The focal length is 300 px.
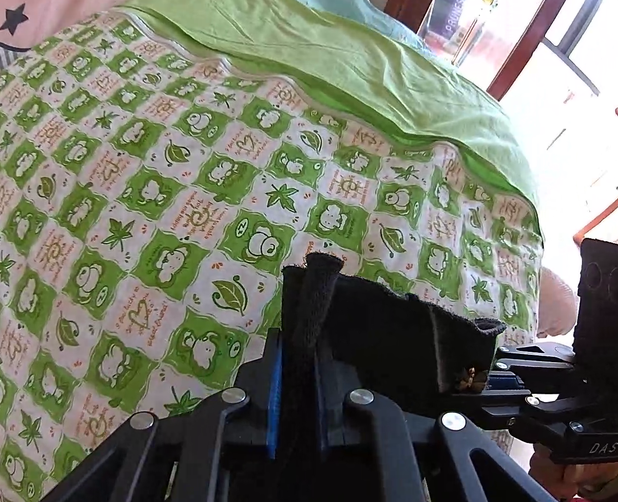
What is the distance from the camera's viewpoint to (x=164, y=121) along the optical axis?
0.751 feet

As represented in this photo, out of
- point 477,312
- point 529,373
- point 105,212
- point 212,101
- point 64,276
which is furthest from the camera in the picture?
point 212,101

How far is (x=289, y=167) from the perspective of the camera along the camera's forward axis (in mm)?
239

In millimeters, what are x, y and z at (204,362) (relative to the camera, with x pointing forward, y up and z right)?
(161, -65, -61)

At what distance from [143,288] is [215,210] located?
0.246 feet

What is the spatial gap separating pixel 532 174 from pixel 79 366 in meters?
0.549

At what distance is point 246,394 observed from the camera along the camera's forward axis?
0.259 feet

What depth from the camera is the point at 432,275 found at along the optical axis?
0.216 metres

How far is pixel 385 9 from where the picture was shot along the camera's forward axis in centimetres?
120.1

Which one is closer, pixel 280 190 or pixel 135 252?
pixel 135 252

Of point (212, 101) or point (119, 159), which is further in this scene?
point (212, 101)

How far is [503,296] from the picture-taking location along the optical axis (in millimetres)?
233

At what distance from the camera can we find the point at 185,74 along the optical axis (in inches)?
10.58

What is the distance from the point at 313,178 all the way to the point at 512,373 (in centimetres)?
19.9

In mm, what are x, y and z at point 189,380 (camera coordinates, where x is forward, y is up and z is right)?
(154, -76, -70)

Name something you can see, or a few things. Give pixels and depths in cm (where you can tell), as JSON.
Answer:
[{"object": "black pants", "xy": [380, 337], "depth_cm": 11.4}, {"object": "window", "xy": [596, 55]}, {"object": "plain green sheet", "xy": [328, 55], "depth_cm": 35.1}]

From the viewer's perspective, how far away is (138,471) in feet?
0.150

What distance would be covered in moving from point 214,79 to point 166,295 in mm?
236
